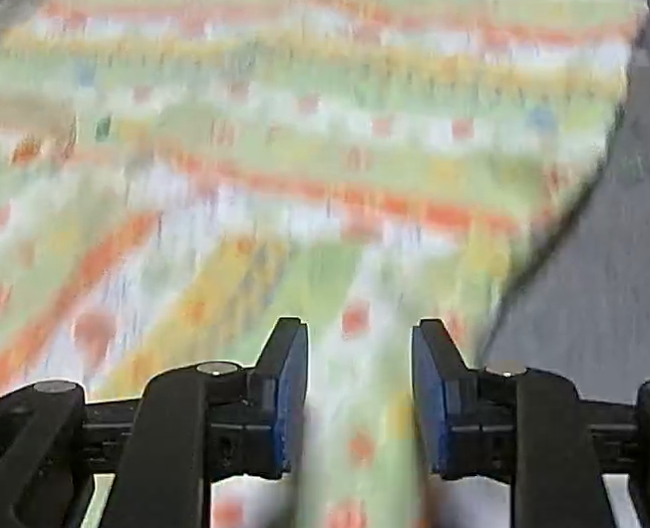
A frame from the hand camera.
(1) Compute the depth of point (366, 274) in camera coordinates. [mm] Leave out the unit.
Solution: 221
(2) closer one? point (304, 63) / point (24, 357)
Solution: point (24, 357)
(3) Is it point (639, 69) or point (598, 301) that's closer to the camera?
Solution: point (598, 301)
